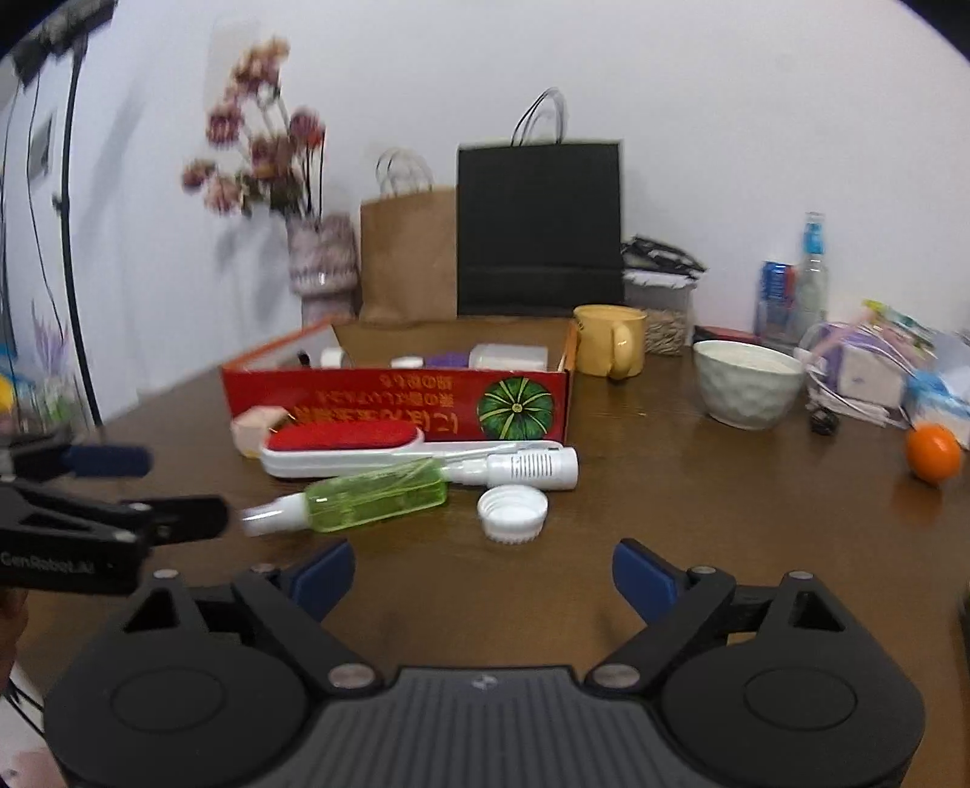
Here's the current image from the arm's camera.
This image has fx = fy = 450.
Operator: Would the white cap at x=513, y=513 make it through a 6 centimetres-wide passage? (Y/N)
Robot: Y
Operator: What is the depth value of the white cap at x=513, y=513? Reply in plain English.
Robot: Measured from the camera, the white cap at x=513, y=513 is 26.0 centimetres away.
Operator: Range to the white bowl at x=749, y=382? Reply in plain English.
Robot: The white bowl at x=749, y=382 sits 35.8 centimetres from the camera.
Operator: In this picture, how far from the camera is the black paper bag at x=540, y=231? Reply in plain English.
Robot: From the lens, the black paper bag at x=540, y=231 is about 60.9 centimetres away.
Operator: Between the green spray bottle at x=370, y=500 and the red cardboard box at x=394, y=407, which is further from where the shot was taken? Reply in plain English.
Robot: Of the two, the red cardboard box at x=394, y=407 and the green spray bottle at x=370, y=500, the farther is the red cardboard box.
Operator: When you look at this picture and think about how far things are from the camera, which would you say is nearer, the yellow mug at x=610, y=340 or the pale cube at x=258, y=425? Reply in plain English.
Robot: Comparing the yellow mug at x=610, y=340 with the pale cube at x=258, y=425, the nearer to the camera is the pale cube.
